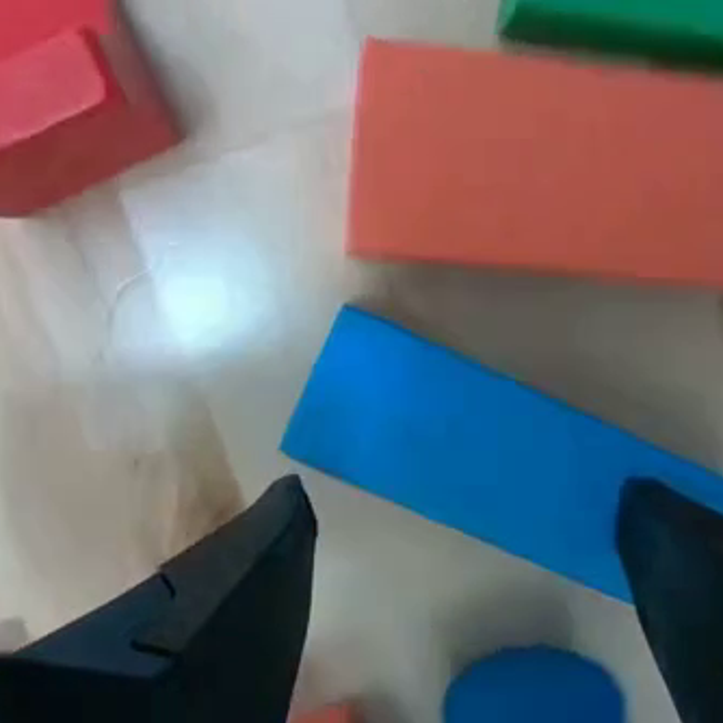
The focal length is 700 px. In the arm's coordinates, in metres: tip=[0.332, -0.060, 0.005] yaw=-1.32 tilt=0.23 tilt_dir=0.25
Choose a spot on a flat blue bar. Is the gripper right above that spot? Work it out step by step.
Flat blue bar: pixel (514, 453)
Where the gripper would land: (465, 518)
Error right in the picture ≈ 0.006 m
Error up in the picture ≈ 0.012 m
Picture right, in the arm's axes = (cos(yaw), sin(yaw)) = (cos(-1.32), sin(-1.32)) = (0.248, -0.969)
Picture up, in the arm's axes = (-sin(yaw), cos(yaw)) = (0.969, 0.248)
Move = error right × picture right + error up × picture up = 0.006 × (0.248, -0.969) + 0.012 × (0.969, 0.248) = (0.013, -0.003) m
New position = tip + move = (0.332, -0.060) + (0.013, -0.003) = (0.345, -0.063) m
Length of the move = √(0.013² + (-0.003)²) = 0.013 m
Lined up (within 0.02 m)? 0.013 < 0.02, so yes
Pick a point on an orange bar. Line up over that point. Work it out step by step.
Orange bar: pixel (652, 167)
Where the gripper would land: (465, 518)
Error right in the picture ≈ 0.022 m
Error up in the picture ≈ 0.049 m
Picture right, in the arm's axes = (cos(yaw), sin(yaw)) = (cos(-1.32), sin(-1.32)) = (0.248, -0.969)
Picture up, in the arm's axes = (-sin(yaw), cos(yaw)) = (0.969, 0.248)
Move = error right × picture right + error up × picture up = 0.022 × (0.248, -0.969) + 0.049 × (0.969, 0.248) = (0.053, -0.009) m
New position = tip + move = (0.332, -0.060) + (0.053, -0.009) = (0.385, -0.069) m
Length of the move = √(0.053² + (-0.009)²) = 0.054 m
Lined up before moving (within 0.02 m)? 0.054 ≥ 0.02, so no
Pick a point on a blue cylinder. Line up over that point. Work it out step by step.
Blue cylinder: pixel (535, 715)
Where the gripper would land: (465, 518)
Error right in the picture ≈ 0.010 m
Error up in the picture ≈ -0.027 m
Picture right, in the arm's axes = (cos(yaw), sin(yaw)) = (cos(-1.32), sin(-1.32)) = (0.248, -0.969)
Picture up, in the arm's axes = (-sin(yaw), cos(yaw)) = (0.969, 0.248)
Move = error right × picture right + error up × picture up = 0.010 × (0.248, -0.969) + (-0.027) × (0.969, 0.248) = (-0.024, -0.016) m
New position = tip + move = (0.332, -0.060) + (-0.024, -0.016) = (0.308, -0.076) m
Length of the move = √((-0.024)² + (-0.016)²) = 0.029 m
Lined up before moving (within 0.02 m)? 0.029 ≥ 0.02, so no
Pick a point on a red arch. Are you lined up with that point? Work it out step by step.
Red arch: pixel (5, 98)
Where the gripper would land: (465, 518)
Error right in the picture ≈ -0.053 m
Error up in the picture ≈ 0.055 m
Picture right, in the arm's axes = (cos(yaw), sin(yaw)) = (cos(-1.32), sin(-1.32)) = (0.248, -0.969)
Picture up, in the arm's axes = (-sin(yaw), cos(yaw)) = (0.969, 0.248)
Move = error right × picture right + error up × picture up = -0.053 × (0.248, -0.969) + 0.055 × (0.969, 0.248) = (0.040, 0.065) m
New position = tip + move = (0.332, -0.060) + (0.040, 0.065) = (0.372, 0.005) m
Length of the move = √(0.040² + 0.065²) = 0.076 m
Lined up (within 0.02 m)? 0.076 ≥ 0.02, so no
